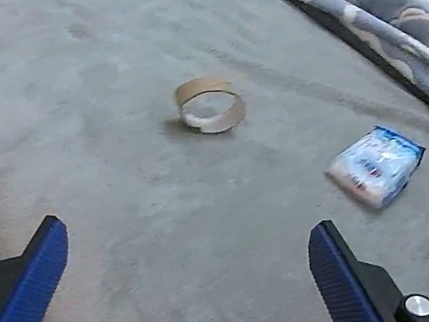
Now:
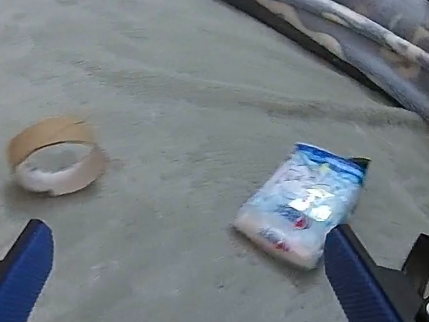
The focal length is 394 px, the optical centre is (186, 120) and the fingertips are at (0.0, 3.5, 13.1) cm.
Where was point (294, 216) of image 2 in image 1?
[370, 168]
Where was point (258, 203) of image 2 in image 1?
[346, 156]
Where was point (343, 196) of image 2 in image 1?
[405, 161]
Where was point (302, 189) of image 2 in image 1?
[377, 152]
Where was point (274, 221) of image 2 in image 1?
[357, 169]
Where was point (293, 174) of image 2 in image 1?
[371, 143]
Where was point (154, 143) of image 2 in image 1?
[272, 113]
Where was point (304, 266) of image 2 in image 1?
[373, 204]
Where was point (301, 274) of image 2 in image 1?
[370, 211]
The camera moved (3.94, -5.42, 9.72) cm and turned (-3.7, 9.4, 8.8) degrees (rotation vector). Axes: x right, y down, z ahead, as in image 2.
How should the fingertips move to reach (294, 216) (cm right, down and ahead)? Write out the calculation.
Same point in image 1: (370, 168)
Lens distortion: noticeable, but triangulation still works here
Corrected for the turn = (370, 168) rotated by (3.7, -9.4, -8.8) degrees = (299, 118)
Shift in y = 118 − 216 = -98 px
Pixels from centre = 118 − 120 = -2 px
Depth = (focal length × move down − pixels from centre × move ahead) ÷ shift = (394 × (-5.42) − (-2) × 9.72) ÷ (-98) = (-2135.48 − (-19.44)) ÷ (-98) = -2116.04 ÷ (-98) = 21.6 cm
Right of the camera ≈ 6.2 cm
Down from the camera ≈ 5.5 cm
Offset = (right, down, depth) − fingertips = (6.2, 5.5, 21.6) − (0.0, 3.5, 13.1) = (6.2, 2.0, 8.5) cm
Between the fingers? no
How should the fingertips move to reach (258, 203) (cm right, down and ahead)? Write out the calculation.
Same point in image 1: (346, 156)
Lens distortion: noticeable, but triangulation still works here
Corrected for the turn = (346, 156) rotated by (3.7, -9.4, -8.8) degrees = (276, 111)
Shift in y = 111 − 203 = -92 px
Pixels from centre = 111 − 120 = -9 px
Depth = (focal length × move down − pixels from centre × move ahead) ÷ shift = (394 × (-5.42) − (-9) × 9.72) ÷ (-92) = (-2135.48 − (-87.48)) ÷ (-92) = -2048 ÷ (-92) = 22.3 cm
Right of the camera ≈ 4.2 cm
Down from the camera ≈ 4.8 cm
Offset = (right, down, depth) − fingertips = (4.2, 4.8, 22.3) − (0.0, 3.5, 13.1) = (4.2, 1.3, 9.2) cm
Between the fingers? no
